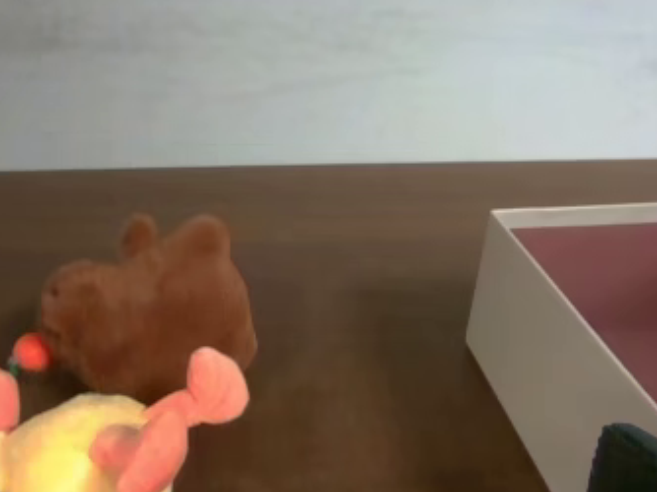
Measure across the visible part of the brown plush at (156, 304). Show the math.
Actual span ≈ 11.1 cm
Endpoints: (46, 345), (238, 274)
Span in pixels = √((238 − 46)² + (345 − 274)²) = 205 px
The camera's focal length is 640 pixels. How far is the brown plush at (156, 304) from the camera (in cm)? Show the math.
Depth = focal length × actual span ÷ span in pixels = 640 × 11.1 ÷ 205 = 34.7 cm
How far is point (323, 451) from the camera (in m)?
0.320
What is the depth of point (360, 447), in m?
0.322
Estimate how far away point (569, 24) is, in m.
0.591
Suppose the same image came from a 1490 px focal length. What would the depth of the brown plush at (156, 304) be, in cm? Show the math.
Depth = focal length × actual span ÷ span in pixels = 1490 × 11.1 ÷ 205 = 80.7 cm
